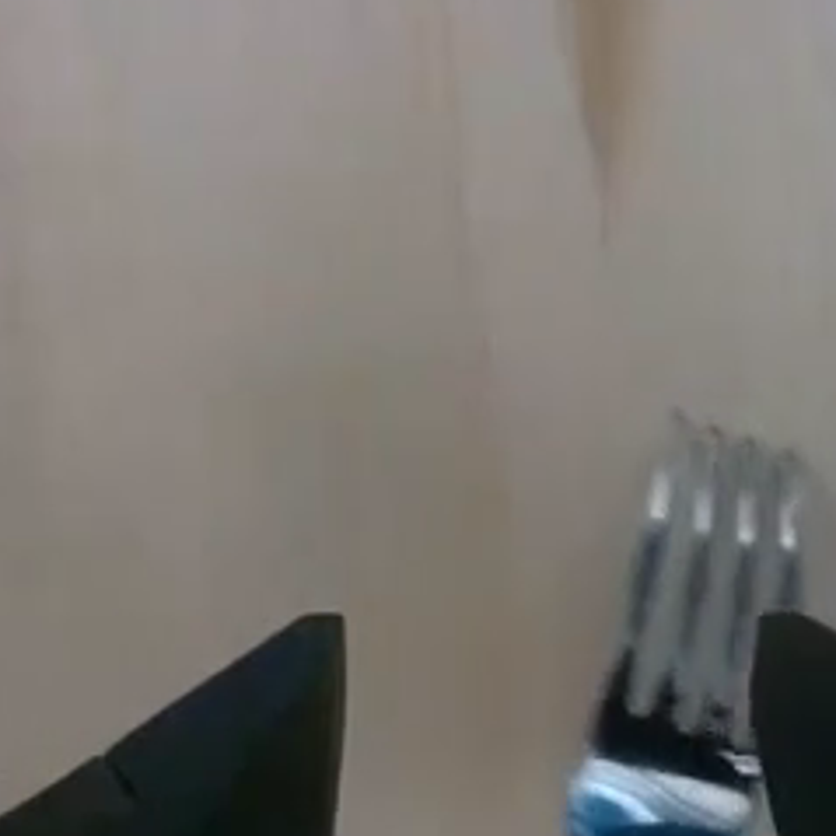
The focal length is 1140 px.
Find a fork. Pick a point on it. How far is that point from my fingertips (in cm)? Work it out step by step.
Where the fingertips would meet: pixel (566, 668), depth ≈ 11.0 cm
Fork: pixel (659, 799), depth ≈ 12.5 cm
Forward = object depth - fingertip depth = 12.5 - 11.0 = 1.5 cm
Right of the fingertips ≈ 1.2 cm
Down from the fingertips ≈ 1.7 cm
Distance = √(forward² + right² + down²) = √(1.5² + 1.2² + 1.7²) = 2.6 cm
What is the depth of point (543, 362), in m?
0.14
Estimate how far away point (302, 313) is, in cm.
13.3
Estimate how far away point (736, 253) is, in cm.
13.8
